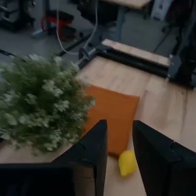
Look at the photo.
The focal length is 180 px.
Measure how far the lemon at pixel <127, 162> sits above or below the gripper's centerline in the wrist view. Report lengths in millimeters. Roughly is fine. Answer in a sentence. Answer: In gripper coordinates, the vertical delta from the gripper's pointing axis to the lemon at pixel <127, 162> is 197 mm down.
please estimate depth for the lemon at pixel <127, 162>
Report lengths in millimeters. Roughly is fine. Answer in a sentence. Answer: From the viewpoint of this photo, the lemon at pixel <127, 162> is 373 mm away.
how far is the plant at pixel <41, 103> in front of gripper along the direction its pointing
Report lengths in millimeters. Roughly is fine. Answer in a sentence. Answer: Looking down the gripper's axis, the fingertips are behind the plant at pixel <41, 103> by 163 mm.
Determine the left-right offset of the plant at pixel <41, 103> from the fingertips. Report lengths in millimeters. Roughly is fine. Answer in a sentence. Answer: The left/right displacement of the plant at pixel <41, 103> relative to the tool tip is 111 mm to the left.
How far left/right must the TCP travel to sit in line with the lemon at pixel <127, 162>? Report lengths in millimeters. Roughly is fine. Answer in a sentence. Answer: Seen from the wrist camera, the lemon at pixel <127, 162> is offset from the fingertips by 38 mm to the right.
